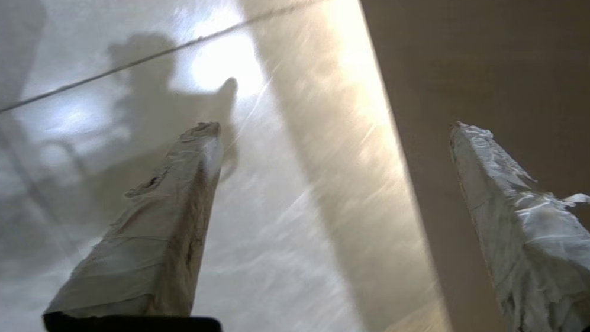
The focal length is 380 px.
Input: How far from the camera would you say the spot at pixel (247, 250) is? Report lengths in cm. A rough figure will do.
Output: 53
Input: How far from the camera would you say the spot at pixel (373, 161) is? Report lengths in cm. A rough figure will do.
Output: 54
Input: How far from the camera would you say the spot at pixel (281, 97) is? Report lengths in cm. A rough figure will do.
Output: 49
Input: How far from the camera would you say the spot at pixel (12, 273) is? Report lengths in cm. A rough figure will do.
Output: 48
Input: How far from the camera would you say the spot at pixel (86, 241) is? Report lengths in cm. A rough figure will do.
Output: 48
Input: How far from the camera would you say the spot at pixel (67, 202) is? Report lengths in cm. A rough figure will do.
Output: 46
